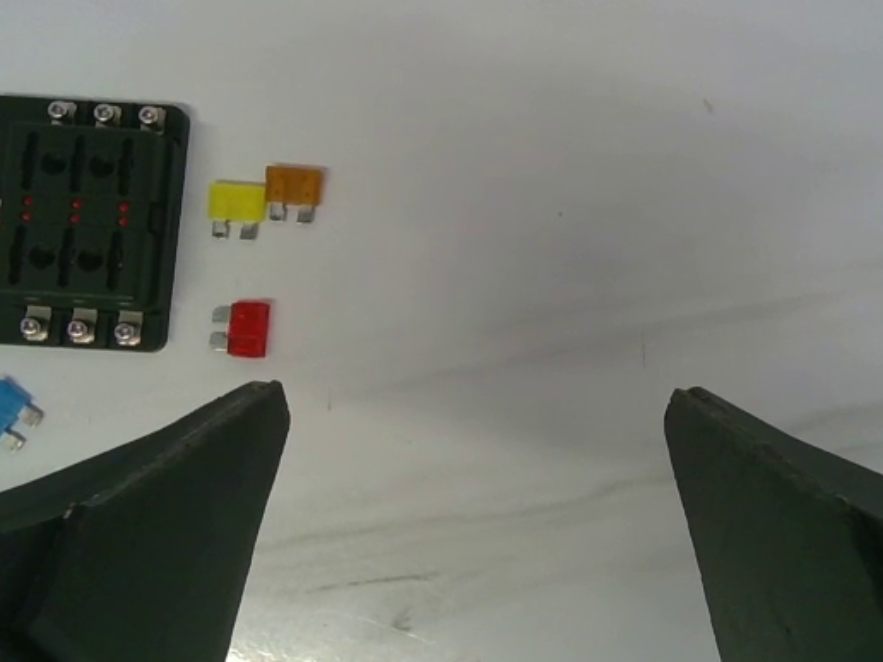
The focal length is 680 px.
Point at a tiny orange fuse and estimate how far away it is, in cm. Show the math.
Location: (291, 185)
Endpoints: (268, 192), (322, 195)
Size in pixels = sqrt((322 - 268)^2 + (195 - 192)^2) = 54 px
Actual size: about 1.9 cm
Distance from the camera = focal length * actual size / size in pixels = 680 * 1.9 / 54 = 23.9 cm
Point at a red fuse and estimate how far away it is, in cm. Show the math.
Location: (247, 319)
Endpoints: (240, 301), (240, 356)
Size in pixels = 356 - 301 = 55 px
Actual size: about 1.8 cm
Distance from the camera = focal length * actual size / size in pixels = 680 * 1.8 / 55 = 22.3 cm
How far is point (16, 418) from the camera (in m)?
0.22
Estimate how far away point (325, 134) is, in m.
0.24
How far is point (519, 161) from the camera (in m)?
0.24
